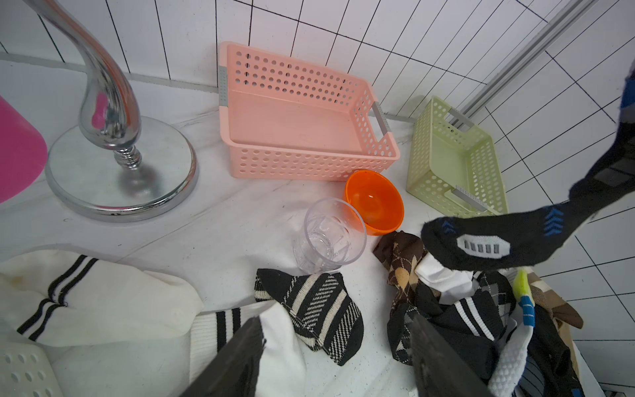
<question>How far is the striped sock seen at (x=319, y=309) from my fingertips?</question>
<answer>8.0 in</answer>
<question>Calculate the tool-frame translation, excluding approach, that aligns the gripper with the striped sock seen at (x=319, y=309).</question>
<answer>0.4 in left, then 6.1 in down</answer>
